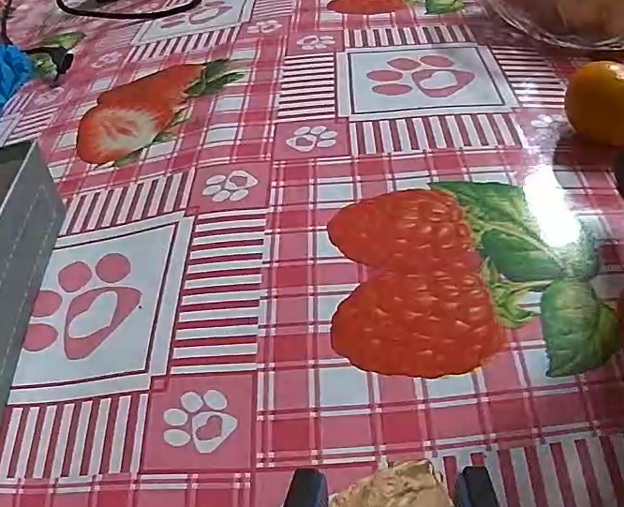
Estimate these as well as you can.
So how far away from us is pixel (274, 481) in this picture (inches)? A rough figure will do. 5 in.
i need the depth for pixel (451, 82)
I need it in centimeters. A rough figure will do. 25 cm.
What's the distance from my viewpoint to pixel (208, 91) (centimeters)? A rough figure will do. 27 cm.
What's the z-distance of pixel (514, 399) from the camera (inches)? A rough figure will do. 5 in.
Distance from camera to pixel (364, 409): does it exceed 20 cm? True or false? False.
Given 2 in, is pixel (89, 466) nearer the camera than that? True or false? False.
